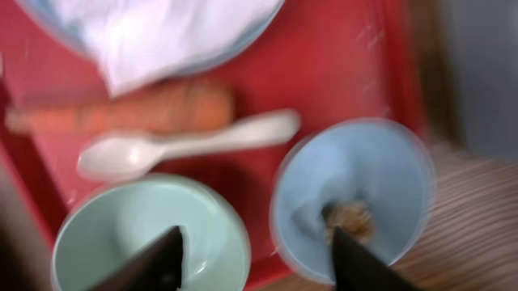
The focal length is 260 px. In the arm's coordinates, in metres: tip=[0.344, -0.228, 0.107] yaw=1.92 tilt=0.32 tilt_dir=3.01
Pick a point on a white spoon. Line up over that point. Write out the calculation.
White spoon: at (186, 145)
Where the gripper would land: (236, 163)
Offset right in the image ≈ -0.036 m
Offset up in the image ≈ 0.017 m
Image right, in the arm's axes = (cos(yaw), sin(yaw)) = (cos(1.92), sin(1.92)) = (-0.342, 0.940)
Image up, in the arm's axes = (-sin(yaw), cos(yaw)) = (-0.940, -0.342)
Move = offset right · image right + offset up · image up = -0.036 · (-0.342, 0.940) + 0.017 · (-0.940, -0.342) = (-0.004, -0.040) m
New position = tip + move = (0.344, -0.228) + (-0.004, -0.040) = (0.340, -0.268) m
Length of the move = √((-0.004)² + (-0.040)²) = 0.040 m
Lined up before the move (within 0.02 m)? 0.040 ≥ 0.02, so no
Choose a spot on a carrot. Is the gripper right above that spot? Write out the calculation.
Carrot: at (137, 114)
Where the gripper would land: (236, 163)
Offset right in the image ≈ -0.063 m
Offset up in the image ≈ 0.041 m
Image right, in the arm's axes = (cos(yaw), sin(yaw)) = (cos(1.92), sin(1.92)) = (-0.342, 0.940)
Image up, in the arm's axes = (-sin(yaw), cos(yaw)) = (-0.940, -0.342)
Move = offset right · image right + offset up · image up = -0.063 · (-0.342, 0.940) + 0.041 · (-0.940, -0.342) = (-0.017, -0.073) m
New position = tip + move = (0.344, -0.228) + (-0.017, -0.073) = (0.327, -0.301) m
Length of the move = √((-0.017)² + (-0.073)²) = 0.075 m
Lined up (within 0.02 m)? 0.075 ≥ 0.02, so no
